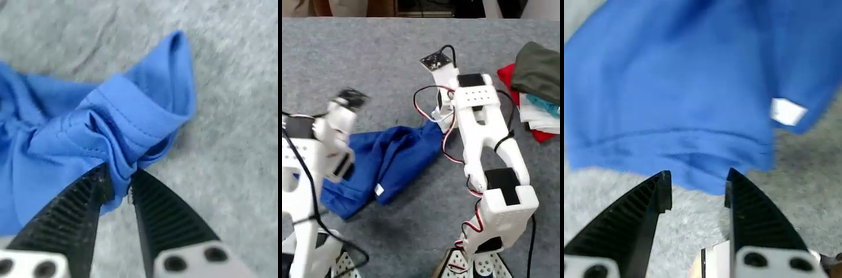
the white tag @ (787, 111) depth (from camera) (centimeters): 20.2
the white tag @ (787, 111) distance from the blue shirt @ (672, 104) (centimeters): 8.6
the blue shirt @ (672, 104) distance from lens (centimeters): 19.7
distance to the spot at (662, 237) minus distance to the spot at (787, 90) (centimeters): 4.4
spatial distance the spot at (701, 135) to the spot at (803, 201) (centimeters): 10.4
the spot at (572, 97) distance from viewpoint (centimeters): 19.1
